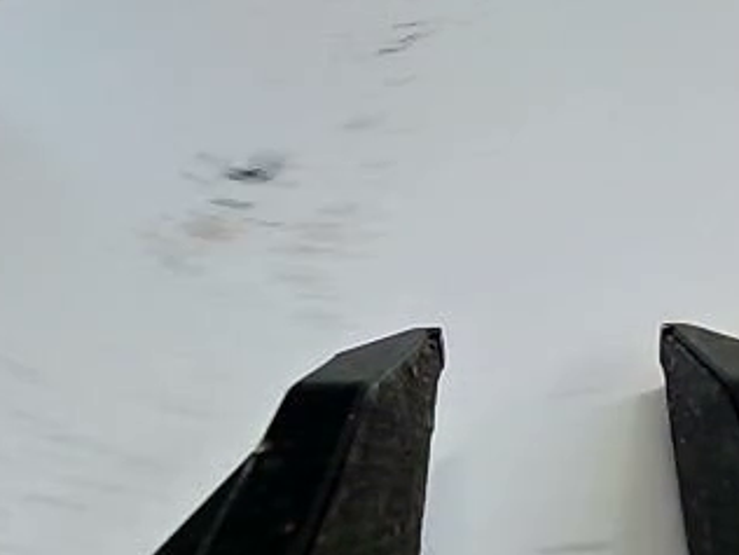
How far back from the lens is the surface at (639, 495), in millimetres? 90 mm
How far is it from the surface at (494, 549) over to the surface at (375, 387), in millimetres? 37 mm
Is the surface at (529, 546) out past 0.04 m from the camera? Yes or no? yes
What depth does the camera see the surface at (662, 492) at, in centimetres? 8.9 cm
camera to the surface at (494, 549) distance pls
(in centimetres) 9.6 cm
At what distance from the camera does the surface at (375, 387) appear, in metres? 0.076 m
